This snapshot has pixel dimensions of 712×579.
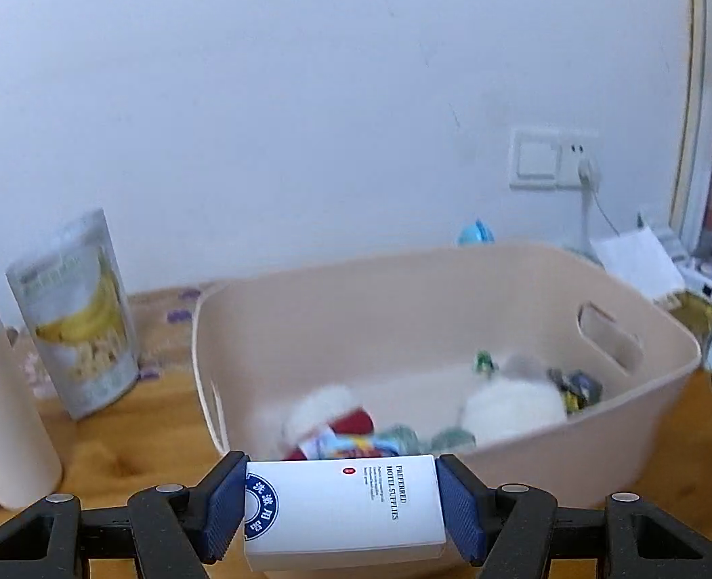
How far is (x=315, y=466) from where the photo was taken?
134 millimetres

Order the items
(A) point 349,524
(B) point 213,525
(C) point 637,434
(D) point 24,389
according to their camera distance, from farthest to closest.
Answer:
(D) point 24,389 > (C) point 637,434 > (A) point 349,524 > (B) point 213,525

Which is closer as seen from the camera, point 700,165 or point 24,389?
point 24,389

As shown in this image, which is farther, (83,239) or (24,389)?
(83,239)

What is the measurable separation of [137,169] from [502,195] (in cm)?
49.0

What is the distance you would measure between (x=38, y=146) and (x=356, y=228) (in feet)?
1.355

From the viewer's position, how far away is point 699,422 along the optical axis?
1.193 feet

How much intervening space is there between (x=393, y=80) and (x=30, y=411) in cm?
52.9

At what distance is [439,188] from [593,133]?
28.3 centimetres

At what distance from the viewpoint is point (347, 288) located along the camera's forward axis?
377mm

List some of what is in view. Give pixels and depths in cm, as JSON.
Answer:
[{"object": "big beige plastic tub", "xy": [481, 307], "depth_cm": 42.1}, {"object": "silver banana snack bag", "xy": [81, 321], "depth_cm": 37.7}]

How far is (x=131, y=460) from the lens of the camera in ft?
1.122

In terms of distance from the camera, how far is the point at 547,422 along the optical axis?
30.2 cm

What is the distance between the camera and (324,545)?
0.395ft

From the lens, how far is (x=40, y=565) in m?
0.058

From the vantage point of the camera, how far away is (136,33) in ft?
1.563

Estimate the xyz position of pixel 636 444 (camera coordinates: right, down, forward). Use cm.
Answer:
(16.7, 8.7, 25.5)

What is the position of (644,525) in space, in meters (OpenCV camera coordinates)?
(0.057, 0.044, 0.079)
